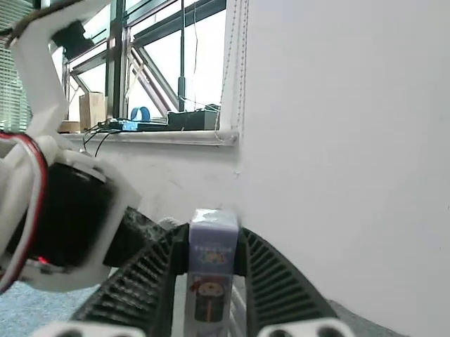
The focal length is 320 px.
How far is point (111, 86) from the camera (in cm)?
152.4
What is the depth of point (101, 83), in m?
1.784
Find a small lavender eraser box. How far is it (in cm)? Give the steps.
Position in the image: (211, 271)
Edges: (187, 272), (233, 275)
Apparent size = √((233 - 187)² + (275 - 272)²) = 46 px
Real size ≈ 1.7 cm
Distance from the camera = focal length × real size / apparent size = 320 × 1.7 / 46 = 11.8 cm
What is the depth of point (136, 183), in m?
1.010
